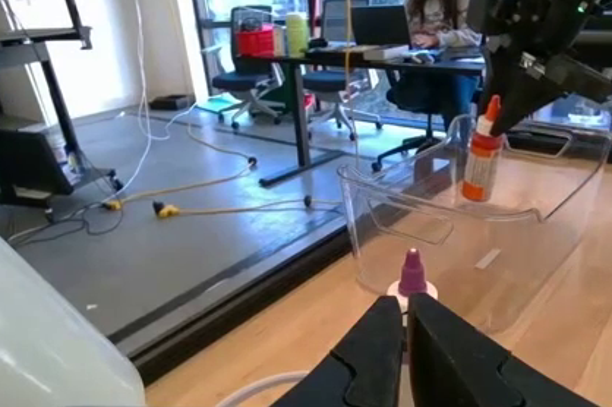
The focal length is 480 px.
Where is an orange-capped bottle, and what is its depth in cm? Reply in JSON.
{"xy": [485, 145], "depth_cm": 49.5}
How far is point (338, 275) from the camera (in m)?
0.450
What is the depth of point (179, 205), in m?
2.726
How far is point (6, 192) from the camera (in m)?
2.679
